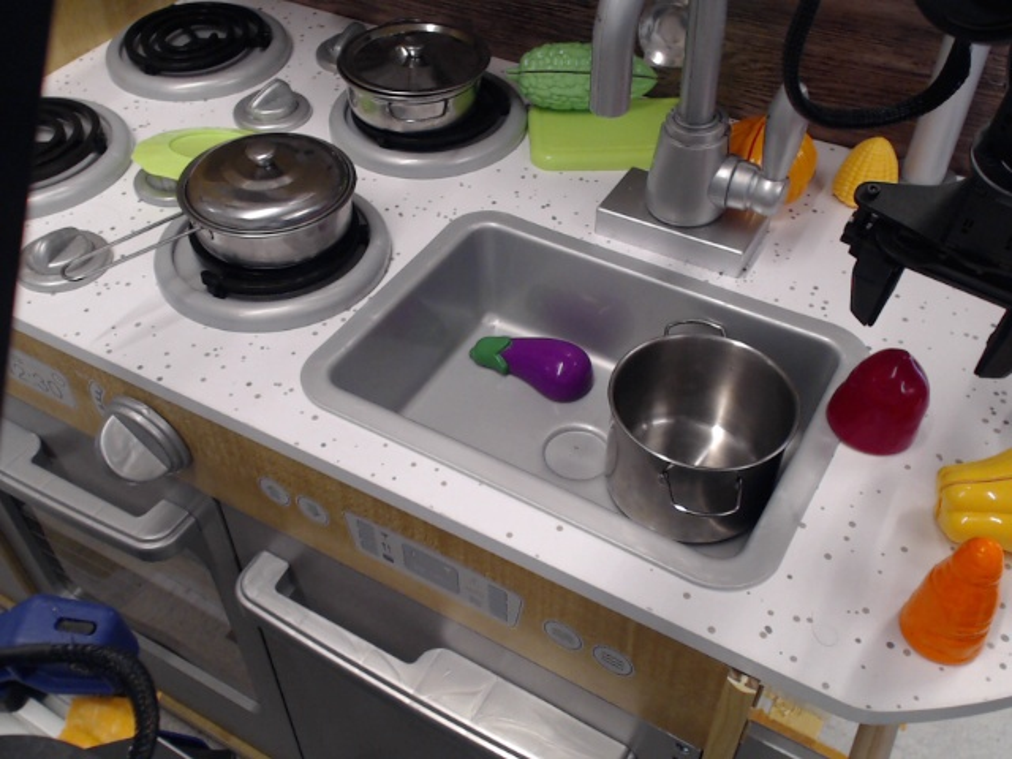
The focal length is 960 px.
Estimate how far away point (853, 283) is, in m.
0.416
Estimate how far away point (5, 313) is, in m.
0.128
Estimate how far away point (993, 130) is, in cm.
33.3
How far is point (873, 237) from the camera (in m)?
0.394
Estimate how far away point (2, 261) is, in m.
0.124
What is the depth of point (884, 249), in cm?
39.2
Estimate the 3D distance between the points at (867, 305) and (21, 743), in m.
0.356
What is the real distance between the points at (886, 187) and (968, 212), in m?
0.042
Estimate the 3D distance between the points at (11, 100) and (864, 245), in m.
0.349
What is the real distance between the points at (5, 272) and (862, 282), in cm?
35.9
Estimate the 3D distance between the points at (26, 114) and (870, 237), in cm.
34.9
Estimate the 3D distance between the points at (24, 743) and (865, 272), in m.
0.346
